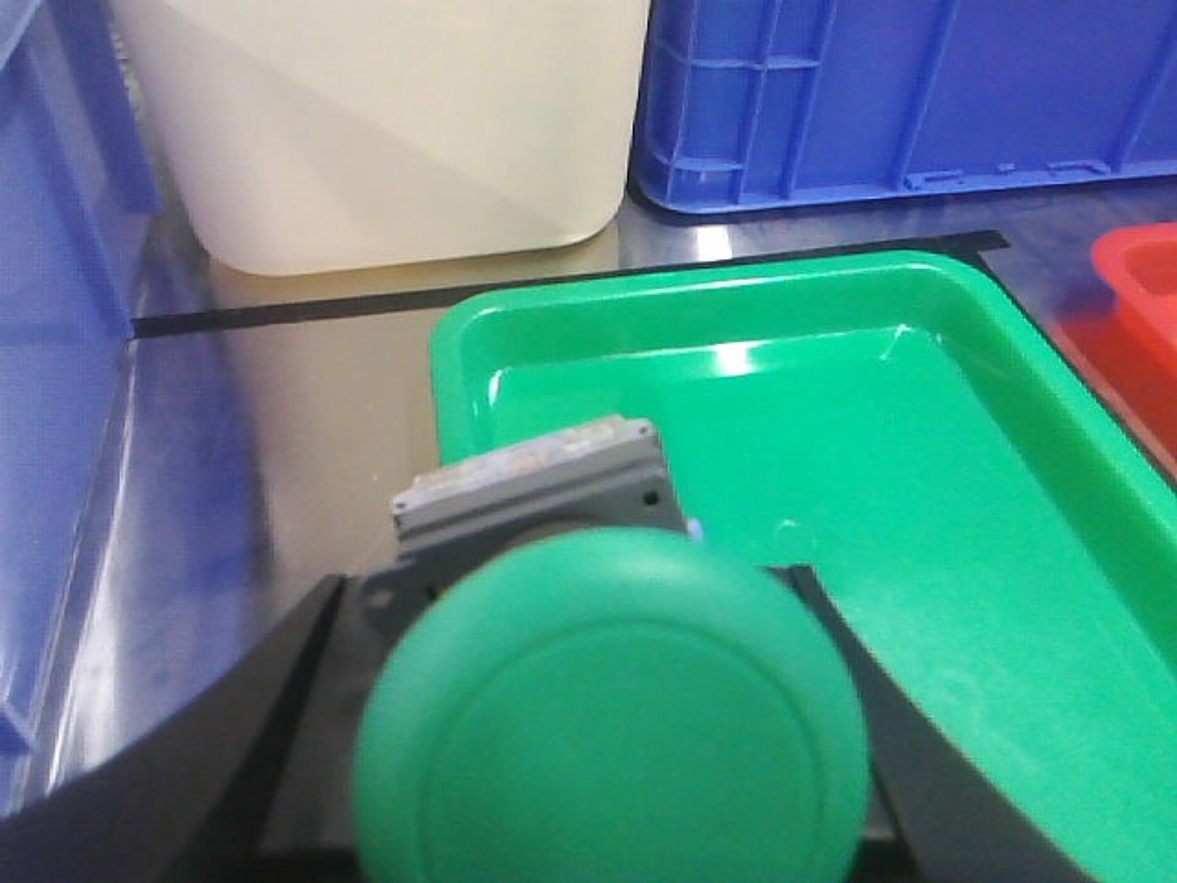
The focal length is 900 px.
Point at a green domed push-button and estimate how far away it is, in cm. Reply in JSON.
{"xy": [618, 707], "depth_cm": 7.1}
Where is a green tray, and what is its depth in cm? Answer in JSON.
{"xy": [868, 422], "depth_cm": 39.4}
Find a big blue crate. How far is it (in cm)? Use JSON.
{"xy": [778, 102], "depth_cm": 46.6}
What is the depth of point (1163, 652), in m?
0.313
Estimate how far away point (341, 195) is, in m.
0.427
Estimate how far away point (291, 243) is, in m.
0.443
